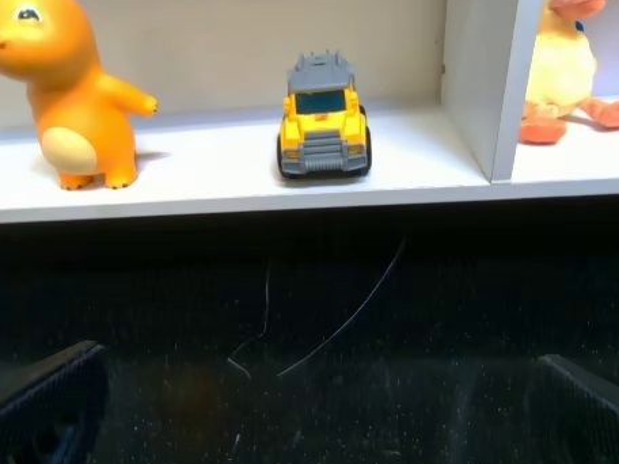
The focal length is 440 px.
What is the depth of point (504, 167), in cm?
27.8
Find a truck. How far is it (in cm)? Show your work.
Pixel: (325, 118)
Edges: (282, 116), (363, 113)
Size in the image = sqrt((363 - 282)^2 + (116 - 113)^2) = 81 px
Physical size ≈ 5.3 cm
Depth = focal length * physical size / size in the image = 440 * 5.3 / 81 = 28.8 cm
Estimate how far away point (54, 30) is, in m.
0.266
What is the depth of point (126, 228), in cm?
46.2
